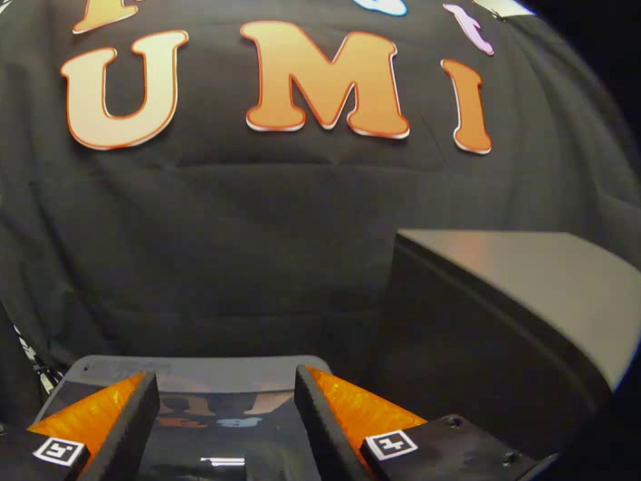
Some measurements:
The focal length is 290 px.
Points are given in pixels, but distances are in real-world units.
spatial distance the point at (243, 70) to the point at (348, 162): 32.3cm
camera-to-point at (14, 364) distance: 38.2cm
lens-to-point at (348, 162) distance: 62.8cm
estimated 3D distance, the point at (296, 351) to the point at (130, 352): 47.3cm
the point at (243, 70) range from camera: 51.0cm
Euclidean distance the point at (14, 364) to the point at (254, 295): 75.8cm
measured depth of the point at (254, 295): 66.0cm
